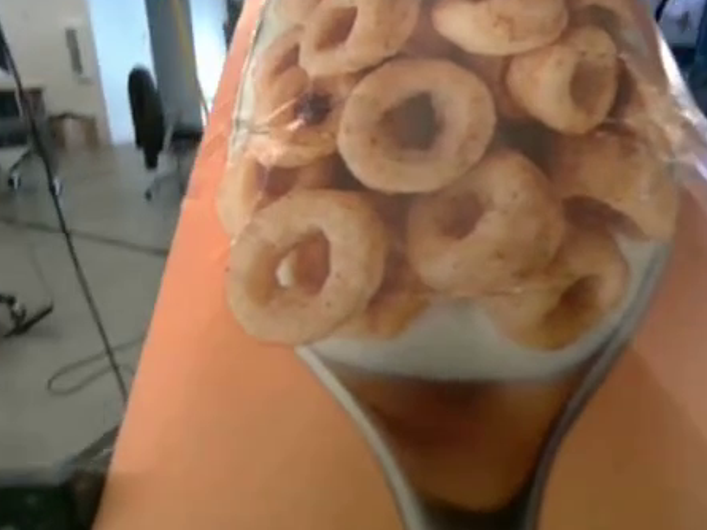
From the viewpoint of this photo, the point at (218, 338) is 0.2 ft away.
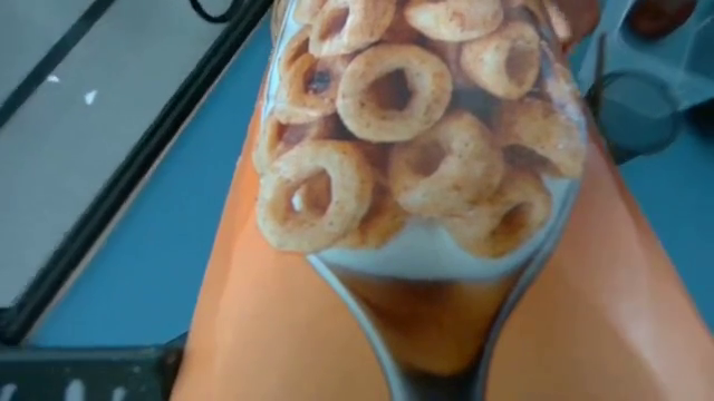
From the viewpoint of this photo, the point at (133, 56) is 4.6 ft away.
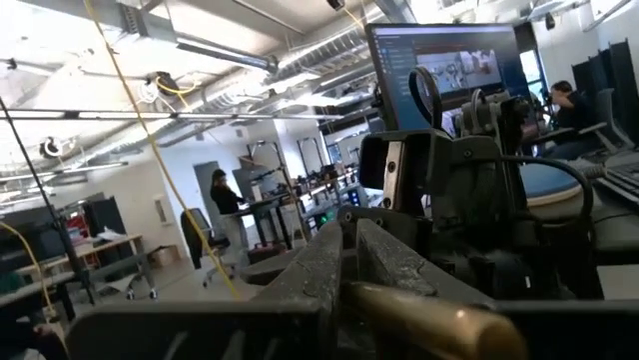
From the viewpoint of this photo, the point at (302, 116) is 17.4 ft away.
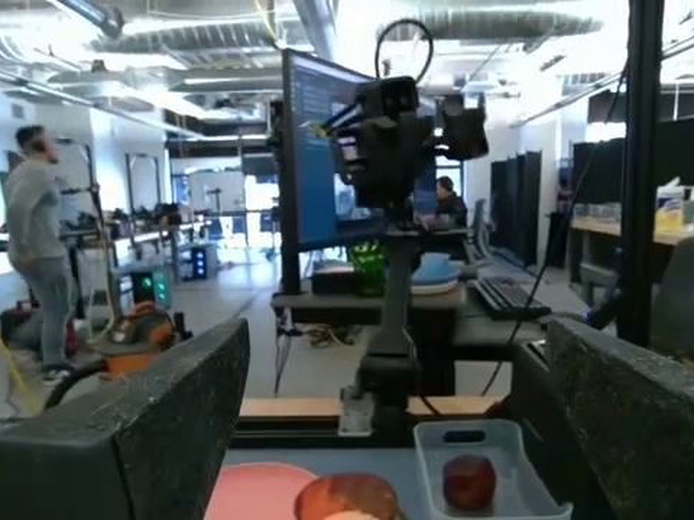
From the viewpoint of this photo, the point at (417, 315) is 3.4 ft away.
